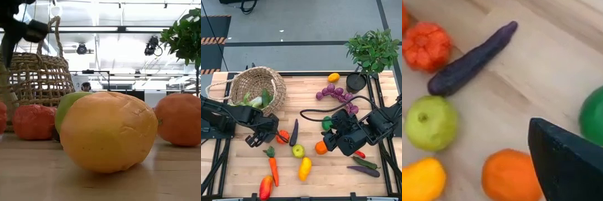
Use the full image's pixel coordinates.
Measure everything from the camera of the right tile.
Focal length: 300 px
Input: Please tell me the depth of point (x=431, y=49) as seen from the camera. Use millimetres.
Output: Looks like 413 millimetres.
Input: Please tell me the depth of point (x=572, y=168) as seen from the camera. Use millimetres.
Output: Looks like 85 millimetres.
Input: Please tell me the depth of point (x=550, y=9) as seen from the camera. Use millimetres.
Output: Looks like 462 millimetres.
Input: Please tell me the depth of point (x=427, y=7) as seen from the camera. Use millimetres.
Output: Looks like 489 millimetres.
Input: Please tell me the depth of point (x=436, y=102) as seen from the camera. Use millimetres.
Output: Looks like 389 millimetres.
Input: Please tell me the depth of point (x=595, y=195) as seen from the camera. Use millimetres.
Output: Looks like 76 millimetres.
